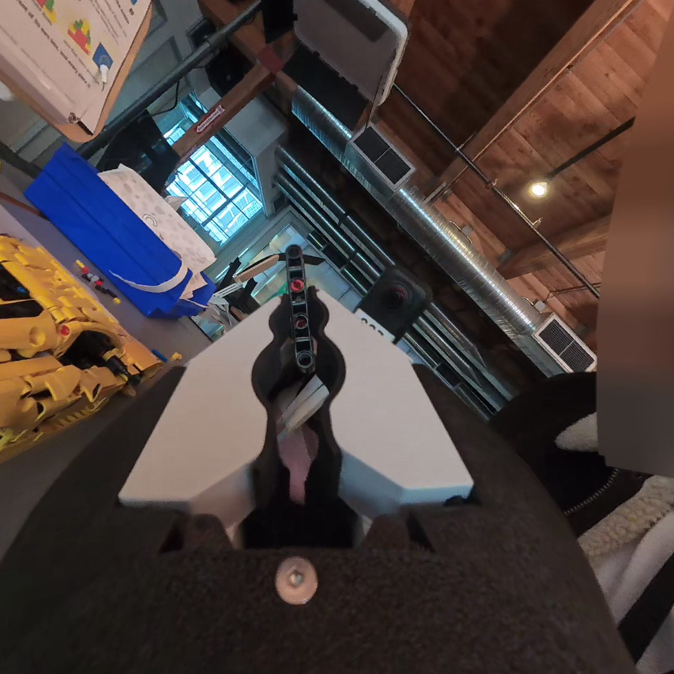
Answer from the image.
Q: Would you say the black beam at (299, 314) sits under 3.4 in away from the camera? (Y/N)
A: N
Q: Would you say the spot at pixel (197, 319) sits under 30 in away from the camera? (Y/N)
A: N
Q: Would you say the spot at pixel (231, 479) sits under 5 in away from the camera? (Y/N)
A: Y
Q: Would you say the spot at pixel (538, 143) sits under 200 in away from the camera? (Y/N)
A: Y
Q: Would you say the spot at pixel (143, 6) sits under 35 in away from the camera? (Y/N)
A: Y
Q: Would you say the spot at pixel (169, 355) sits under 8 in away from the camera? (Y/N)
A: N
